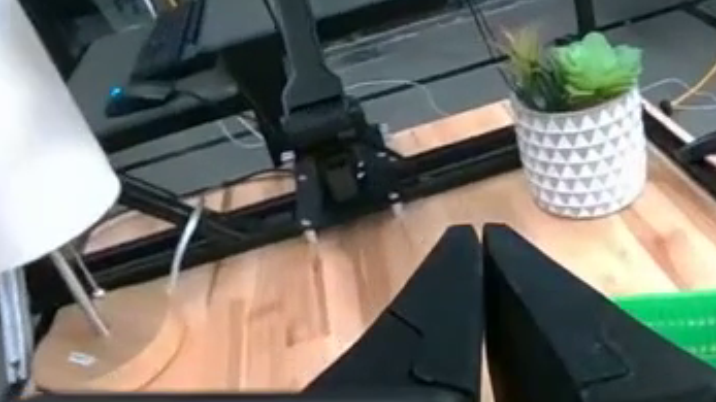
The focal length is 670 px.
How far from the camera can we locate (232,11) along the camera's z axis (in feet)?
4.264

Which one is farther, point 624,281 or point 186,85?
point 186,85

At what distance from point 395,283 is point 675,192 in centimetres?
31.7

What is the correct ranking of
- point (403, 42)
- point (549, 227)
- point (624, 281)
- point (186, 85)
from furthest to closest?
point (403, 42) > point (186, 85) > point (549, 227) > point (624, 281)

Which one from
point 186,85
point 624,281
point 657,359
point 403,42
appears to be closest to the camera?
point 657,359

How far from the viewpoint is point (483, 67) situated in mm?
3287

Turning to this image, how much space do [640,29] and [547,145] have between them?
292.5 cm

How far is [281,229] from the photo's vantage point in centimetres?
84.0

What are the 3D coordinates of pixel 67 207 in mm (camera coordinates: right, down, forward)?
(-248, 3, 602)

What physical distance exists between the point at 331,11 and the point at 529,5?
3.014m

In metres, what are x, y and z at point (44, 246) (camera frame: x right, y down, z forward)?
(-0.263, 0.036, 0.597)

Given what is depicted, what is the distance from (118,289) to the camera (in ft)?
2.769

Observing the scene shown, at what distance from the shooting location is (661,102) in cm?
259.9

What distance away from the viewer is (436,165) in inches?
33.93

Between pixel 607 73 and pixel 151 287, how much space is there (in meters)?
0.546

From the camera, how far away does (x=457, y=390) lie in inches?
2.32

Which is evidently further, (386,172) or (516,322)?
(386,172)

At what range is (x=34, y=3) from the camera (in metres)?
3.733

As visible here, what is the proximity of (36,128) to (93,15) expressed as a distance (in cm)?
356.4

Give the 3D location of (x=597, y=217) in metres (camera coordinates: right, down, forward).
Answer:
(0.257, 0.017, 0.703)

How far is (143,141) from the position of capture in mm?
1189

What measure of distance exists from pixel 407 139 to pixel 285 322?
36.2 centimetres

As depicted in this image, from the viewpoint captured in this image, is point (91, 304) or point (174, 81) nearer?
point (91, 304)
